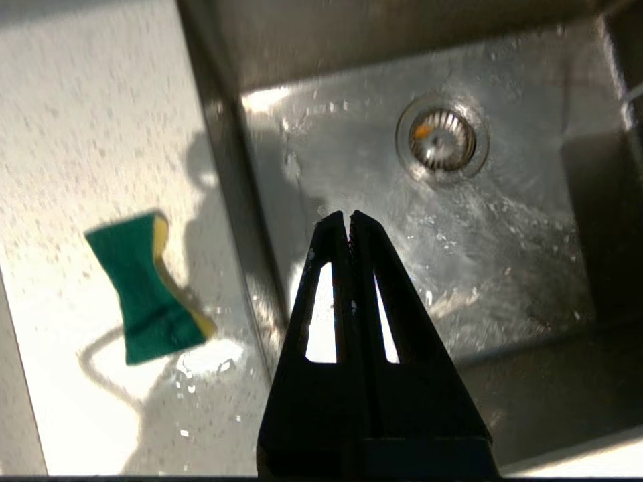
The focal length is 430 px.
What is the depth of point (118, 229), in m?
0.286
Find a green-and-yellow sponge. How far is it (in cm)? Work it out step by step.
Location: (148, 294)
Endpoints: (129, 217), (173, 353)
Span in pixels = √((173 - 129)² + (353 - 217)²) = 143 px
True span ≈ 9.5 cm
Distance = focal length · true span / span in pixels = 430 · 9.5 / 143 = 28.6 cm
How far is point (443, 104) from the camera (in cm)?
53.8
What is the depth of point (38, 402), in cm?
27.4
